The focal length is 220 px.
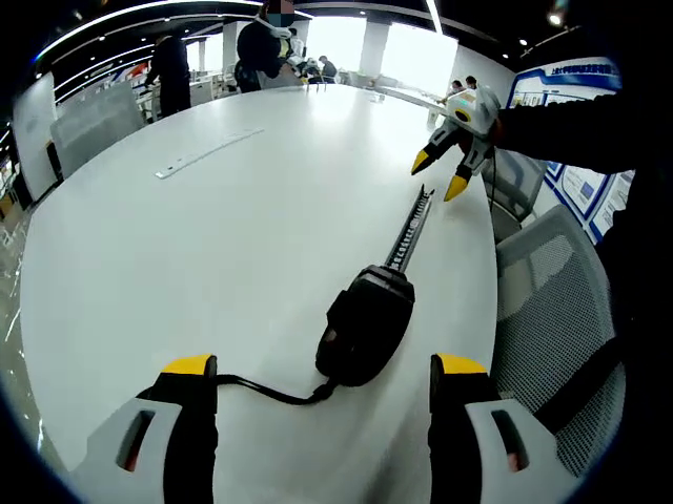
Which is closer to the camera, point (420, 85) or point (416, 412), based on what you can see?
point (416, 412)

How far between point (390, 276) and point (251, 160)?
14.08 inches

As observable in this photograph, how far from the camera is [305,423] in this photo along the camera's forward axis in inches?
5.49

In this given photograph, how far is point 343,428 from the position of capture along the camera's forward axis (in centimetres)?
14.0

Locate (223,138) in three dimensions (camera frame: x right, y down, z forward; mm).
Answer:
(-261, -298, 429)

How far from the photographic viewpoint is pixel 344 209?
0.310 meters

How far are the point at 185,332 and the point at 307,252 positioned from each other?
15.5 cm

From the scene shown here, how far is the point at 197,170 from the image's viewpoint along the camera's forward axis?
13.00 inches

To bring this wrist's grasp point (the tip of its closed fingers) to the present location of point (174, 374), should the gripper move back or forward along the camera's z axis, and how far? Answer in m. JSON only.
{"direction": "back", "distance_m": 0.040}

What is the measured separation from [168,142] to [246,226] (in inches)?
18.12

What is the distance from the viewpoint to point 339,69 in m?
3.107

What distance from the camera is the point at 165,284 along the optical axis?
19.1cm

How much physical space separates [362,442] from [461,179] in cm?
39.3

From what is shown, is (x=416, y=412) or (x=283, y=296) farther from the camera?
(x=283, y=296)

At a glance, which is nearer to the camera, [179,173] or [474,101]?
[474,101]

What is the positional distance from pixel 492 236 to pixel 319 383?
0.397 metres

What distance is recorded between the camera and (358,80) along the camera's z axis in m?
3.182

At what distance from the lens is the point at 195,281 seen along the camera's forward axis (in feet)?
0.656

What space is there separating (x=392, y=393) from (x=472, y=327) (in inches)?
5.29

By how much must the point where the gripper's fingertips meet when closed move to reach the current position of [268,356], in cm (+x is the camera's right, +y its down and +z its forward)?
(-5.7, 2.0, 5.5)

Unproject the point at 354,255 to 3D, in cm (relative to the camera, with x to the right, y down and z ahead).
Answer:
(2.5, -0.8, 26.0)

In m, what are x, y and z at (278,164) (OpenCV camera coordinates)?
(-0.099, -0.177, 0.368)

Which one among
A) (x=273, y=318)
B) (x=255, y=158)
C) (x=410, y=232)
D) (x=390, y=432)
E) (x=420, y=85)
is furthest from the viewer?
(x=420, y=85)

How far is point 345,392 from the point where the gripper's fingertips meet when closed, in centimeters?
6.5

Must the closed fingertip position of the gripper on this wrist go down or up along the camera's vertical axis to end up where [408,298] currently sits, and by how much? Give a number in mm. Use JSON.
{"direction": "up", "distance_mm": 37}

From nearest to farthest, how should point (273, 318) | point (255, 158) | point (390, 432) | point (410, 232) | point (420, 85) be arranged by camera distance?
point (390, 432), point (273, 318), point (410, 232), point (255, 158), point (420, 85)

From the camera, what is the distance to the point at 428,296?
24.2 centimetres
